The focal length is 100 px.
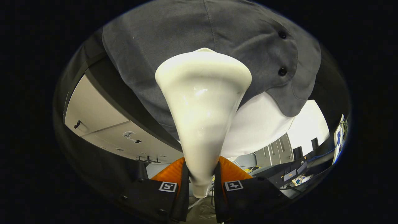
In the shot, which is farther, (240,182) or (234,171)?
(234,171)

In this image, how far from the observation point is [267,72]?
122 millimetres

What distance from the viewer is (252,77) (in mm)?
131

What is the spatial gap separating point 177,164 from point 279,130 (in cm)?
29.0

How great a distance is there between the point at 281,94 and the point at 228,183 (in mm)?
190

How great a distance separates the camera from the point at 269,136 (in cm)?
23.9

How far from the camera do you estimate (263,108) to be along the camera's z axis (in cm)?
17.9

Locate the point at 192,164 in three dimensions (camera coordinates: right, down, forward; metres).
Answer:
(-0.011, 0.066, 0.100)

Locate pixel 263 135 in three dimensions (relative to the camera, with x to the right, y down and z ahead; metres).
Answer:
(0.171, 0.068, 0.232)

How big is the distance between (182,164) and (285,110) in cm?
23.6

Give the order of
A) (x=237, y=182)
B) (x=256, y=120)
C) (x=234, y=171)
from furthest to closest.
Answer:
(x=256, y=120) > (x=234, y=171) > (x=237, y=182)

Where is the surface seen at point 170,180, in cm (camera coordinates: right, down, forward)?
(-3.1, 7.3, 7.2)

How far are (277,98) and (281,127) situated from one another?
138 mm

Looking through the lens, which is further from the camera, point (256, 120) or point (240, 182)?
point (256, 120)

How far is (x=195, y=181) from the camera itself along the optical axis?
0.323 feet

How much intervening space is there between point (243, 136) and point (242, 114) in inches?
3.29

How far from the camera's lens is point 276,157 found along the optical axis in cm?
51.4

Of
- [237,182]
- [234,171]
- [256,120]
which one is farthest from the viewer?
[256,120]

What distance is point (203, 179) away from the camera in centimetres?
9.8

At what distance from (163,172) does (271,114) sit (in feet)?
0.768

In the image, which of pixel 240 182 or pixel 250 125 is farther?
pixel 250 125

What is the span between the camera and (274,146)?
0.577 meters

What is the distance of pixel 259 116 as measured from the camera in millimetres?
191
